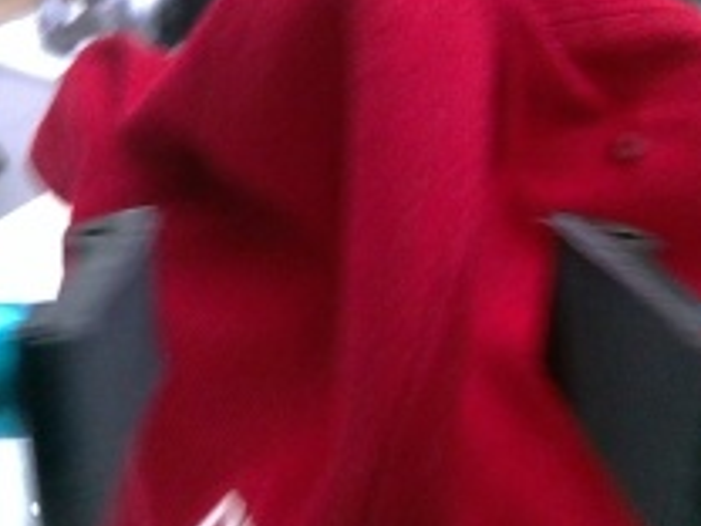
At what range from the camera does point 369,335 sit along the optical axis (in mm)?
97

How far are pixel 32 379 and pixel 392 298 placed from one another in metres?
0.046

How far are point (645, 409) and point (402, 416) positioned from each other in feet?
0.093

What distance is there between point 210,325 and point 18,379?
0.068 meters

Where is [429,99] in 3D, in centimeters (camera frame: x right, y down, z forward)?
(1.1, -2.3, 10.2)

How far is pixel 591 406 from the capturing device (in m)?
0.095

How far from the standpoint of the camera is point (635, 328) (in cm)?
8.6

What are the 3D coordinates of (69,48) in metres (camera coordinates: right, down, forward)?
(-1.013, -0.769, 2.512)

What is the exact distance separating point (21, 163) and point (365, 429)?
6.593ft

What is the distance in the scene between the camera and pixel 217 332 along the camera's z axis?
0.452 ft

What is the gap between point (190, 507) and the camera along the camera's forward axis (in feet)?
0.421

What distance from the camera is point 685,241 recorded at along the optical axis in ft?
0.472

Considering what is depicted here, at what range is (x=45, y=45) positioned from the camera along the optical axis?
250.5 cm

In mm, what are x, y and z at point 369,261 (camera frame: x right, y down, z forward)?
(2, 0, 98)

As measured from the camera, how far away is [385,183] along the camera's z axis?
0.099 m

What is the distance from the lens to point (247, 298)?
0.139 m
